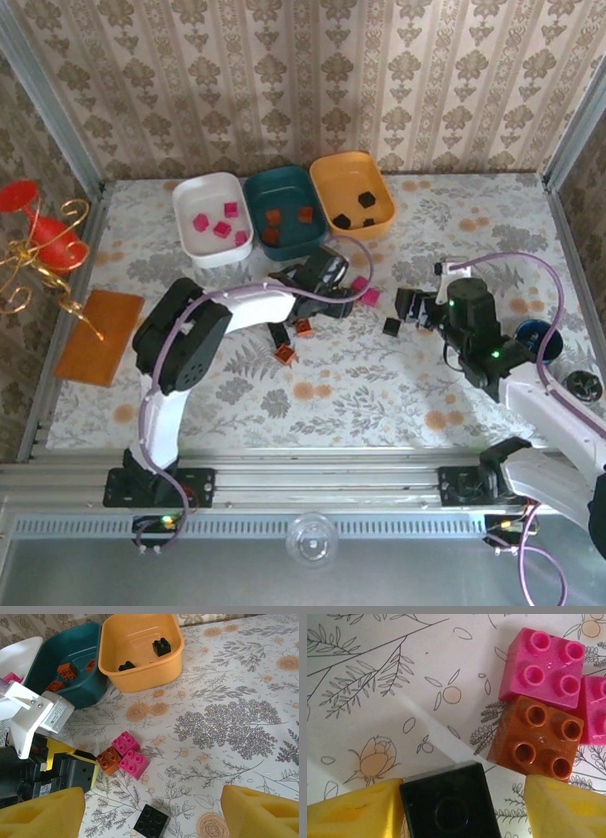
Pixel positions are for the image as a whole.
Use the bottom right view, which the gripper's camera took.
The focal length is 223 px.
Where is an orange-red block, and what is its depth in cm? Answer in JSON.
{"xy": [539, 737], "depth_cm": 9.3}
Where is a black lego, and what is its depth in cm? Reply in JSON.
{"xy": [448, 809], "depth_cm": 8.0}
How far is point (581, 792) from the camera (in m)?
0.073
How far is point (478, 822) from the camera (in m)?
0.081
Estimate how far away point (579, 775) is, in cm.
11.2
